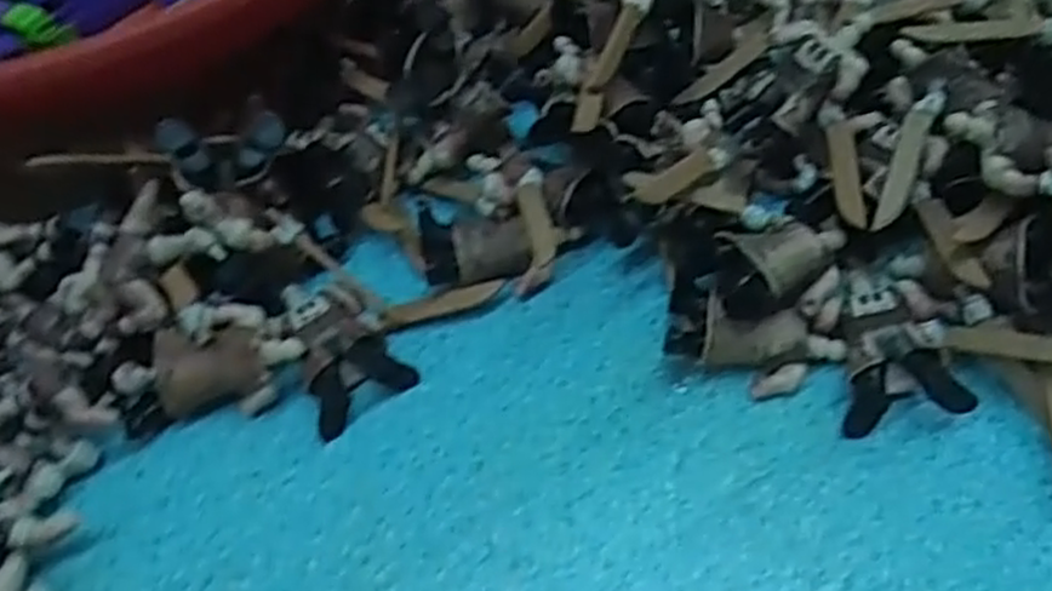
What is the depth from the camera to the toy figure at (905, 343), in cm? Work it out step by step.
Edge pixels: (859, 259), (859, 438)
Real size across the line of sight ≈ 5.9 cm
Apparent size = 438 − 259 = 179 px
Focal length ≈ 900 px
Depth = focal length × real size ÷ apparent size = 900 × 5.9 ÷ 179 = 29.7 cm
